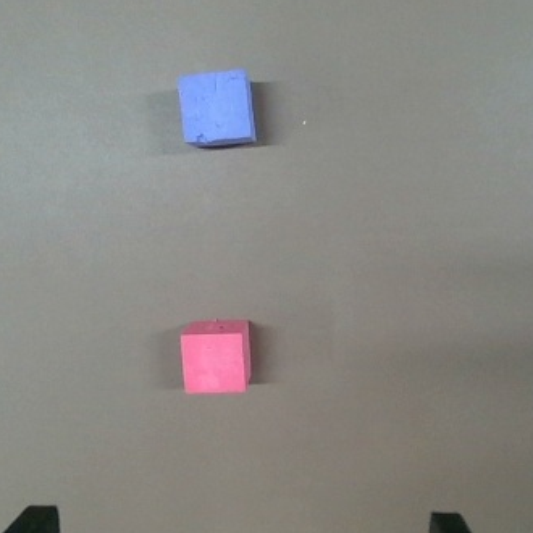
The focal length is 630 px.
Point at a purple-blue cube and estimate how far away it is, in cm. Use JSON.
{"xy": [217, 105], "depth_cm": 56.2}
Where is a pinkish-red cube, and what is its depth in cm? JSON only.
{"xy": [217, 344], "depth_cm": 60.3}
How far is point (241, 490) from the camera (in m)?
0.693
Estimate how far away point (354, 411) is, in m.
0.671
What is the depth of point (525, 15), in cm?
59.0
